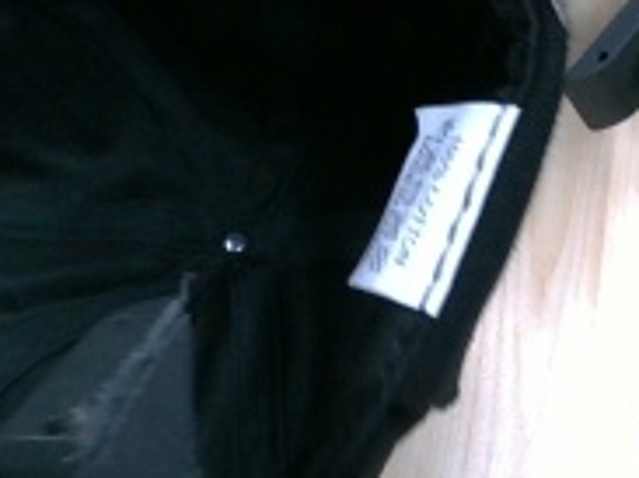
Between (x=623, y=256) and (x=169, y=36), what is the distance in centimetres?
15.7

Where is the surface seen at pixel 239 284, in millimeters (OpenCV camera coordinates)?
(-23, 14, 222)

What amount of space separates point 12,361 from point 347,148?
0.12 metres

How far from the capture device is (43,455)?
0.07 meters

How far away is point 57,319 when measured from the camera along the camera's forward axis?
0.21 meters

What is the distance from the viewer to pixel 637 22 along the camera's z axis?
0.19 meters

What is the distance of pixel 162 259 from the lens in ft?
0.74

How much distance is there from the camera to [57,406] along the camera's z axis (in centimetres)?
7.3

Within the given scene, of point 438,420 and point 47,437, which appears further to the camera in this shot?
point 438,420

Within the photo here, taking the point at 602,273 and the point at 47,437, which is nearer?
the point at 47,437

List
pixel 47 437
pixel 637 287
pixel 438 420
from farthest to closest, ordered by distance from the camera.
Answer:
pixel 637 287 → pixel 438 420 → pixel 47 437

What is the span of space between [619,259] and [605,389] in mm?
48

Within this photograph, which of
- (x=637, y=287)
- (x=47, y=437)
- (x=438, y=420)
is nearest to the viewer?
(x=47, y=437)

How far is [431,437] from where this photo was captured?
200 mm

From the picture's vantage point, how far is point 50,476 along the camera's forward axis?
0.221 ft

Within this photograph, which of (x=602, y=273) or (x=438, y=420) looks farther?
(x=602, y=273)

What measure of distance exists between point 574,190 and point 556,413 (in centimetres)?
8.4

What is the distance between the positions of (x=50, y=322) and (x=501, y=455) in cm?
12.8

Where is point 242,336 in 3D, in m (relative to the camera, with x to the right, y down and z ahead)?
(-0.021, 0.028, 0.212)

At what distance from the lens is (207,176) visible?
23.7 centimetres

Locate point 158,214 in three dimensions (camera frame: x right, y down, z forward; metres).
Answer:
(-0.048, -0.007, 0.231)

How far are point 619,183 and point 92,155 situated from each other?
0.17 meters

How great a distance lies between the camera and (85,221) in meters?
0.23
